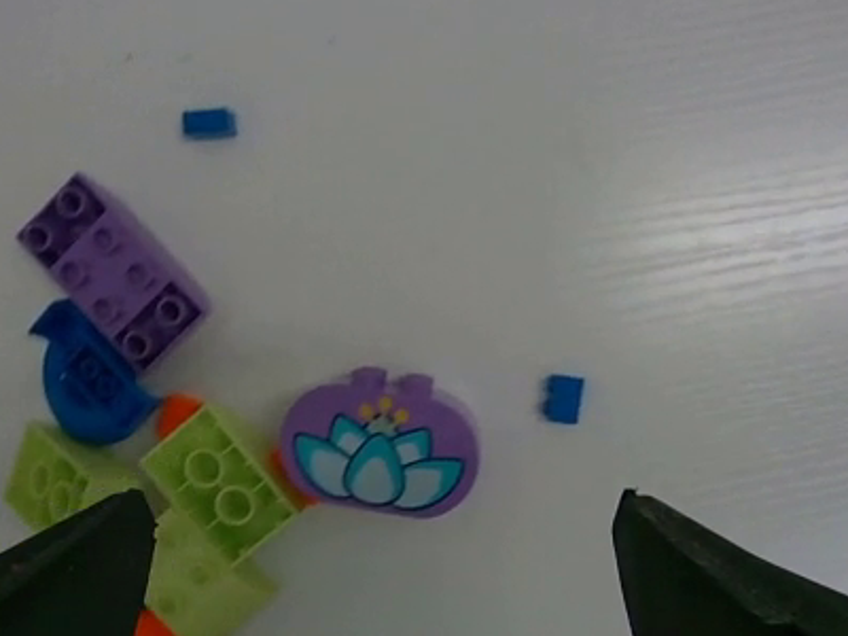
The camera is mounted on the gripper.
If you cut the picture in two and binned the half with the small blue brick at column 213, row 121, which half, right or left, did you bin?
A. right B. left
B. left
Which direction, left or right, would a camera pan that heads toward the small blue brick at column 213, row 121?
A. right B. left
B. left
Rejecting the object shown higher in the frame, which of the small blue brick at column 213, row 121 or the big purple brick at column 96, row 249 would be chosen?
A. the small blue brick B. the big purple brick
B. the big purple brick
Looking at this photo directly, which side of the picture is the big purple brick at column 96, row 249 on, right or left?
A. left B. right
A. left
